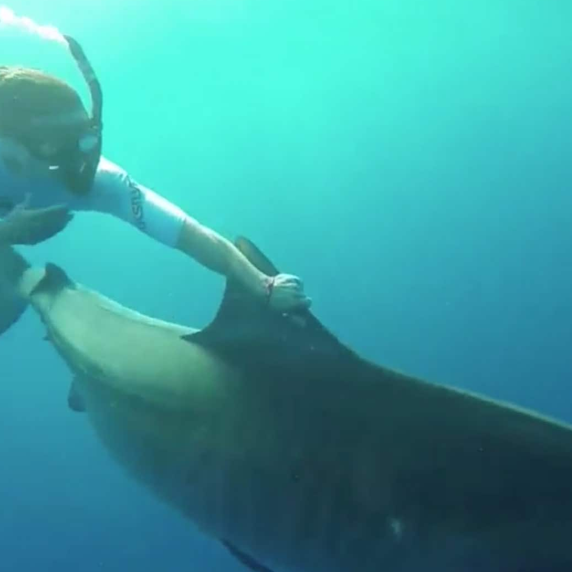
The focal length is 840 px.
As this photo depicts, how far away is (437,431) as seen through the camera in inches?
98.3

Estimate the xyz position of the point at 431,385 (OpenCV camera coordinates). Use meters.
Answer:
(0.44, 0.30, 2.56)

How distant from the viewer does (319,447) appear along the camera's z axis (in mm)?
2686

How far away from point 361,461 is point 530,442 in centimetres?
53

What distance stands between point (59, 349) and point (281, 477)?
1.35 metres

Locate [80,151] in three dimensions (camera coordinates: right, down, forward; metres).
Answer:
(-0.72, -0.47, 2.93)

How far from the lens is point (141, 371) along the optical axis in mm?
3141

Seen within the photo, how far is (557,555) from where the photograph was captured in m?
2.28

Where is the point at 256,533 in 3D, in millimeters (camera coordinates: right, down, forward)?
(-100, 845, 2878)

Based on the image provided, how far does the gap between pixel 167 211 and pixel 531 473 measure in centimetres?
177

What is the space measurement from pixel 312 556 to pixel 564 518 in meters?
0.87

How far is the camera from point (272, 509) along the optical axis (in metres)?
2.79

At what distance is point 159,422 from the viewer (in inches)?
121

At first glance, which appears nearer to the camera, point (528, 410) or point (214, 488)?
point (528, 410)

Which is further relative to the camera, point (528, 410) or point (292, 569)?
point (292, 569)

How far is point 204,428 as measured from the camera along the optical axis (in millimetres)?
2906

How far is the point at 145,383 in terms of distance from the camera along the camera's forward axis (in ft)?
10.2

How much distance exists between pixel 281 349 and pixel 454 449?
0.70 meters

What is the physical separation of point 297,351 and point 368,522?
602 mm

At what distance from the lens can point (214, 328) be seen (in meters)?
2.96

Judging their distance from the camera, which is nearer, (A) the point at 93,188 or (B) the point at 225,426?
(B) the point at 225,426
